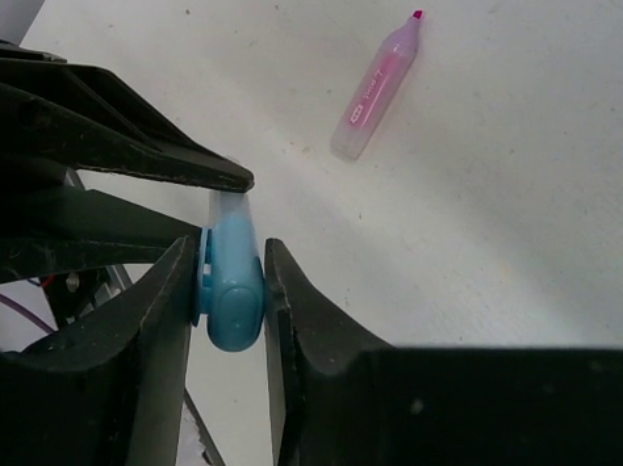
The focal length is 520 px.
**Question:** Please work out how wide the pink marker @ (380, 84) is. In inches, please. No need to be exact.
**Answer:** 1

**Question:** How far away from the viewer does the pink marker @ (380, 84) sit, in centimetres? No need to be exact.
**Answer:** 33

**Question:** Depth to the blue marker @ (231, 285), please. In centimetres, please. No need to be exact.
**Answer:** 12

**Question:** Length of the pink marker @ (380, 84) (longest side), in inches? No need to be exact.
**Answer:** 4

